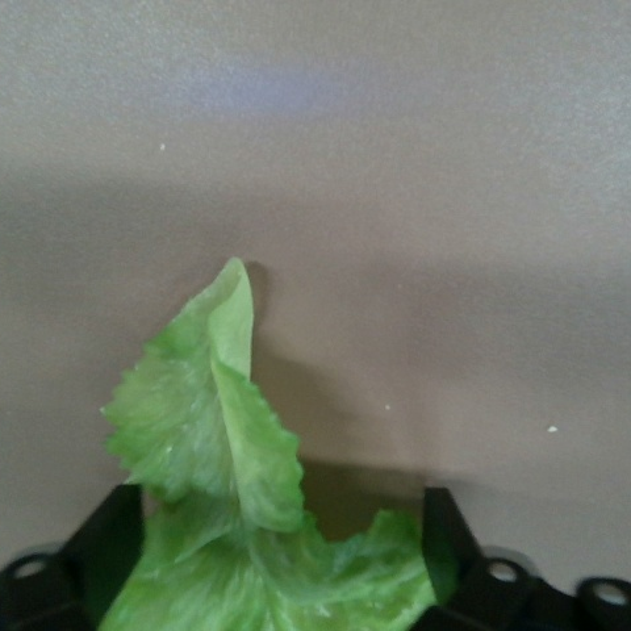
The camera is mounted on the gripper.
Tell me the gap between the fingertips and the lettuce. Roughly is fine. Answer: approx. 1 inch
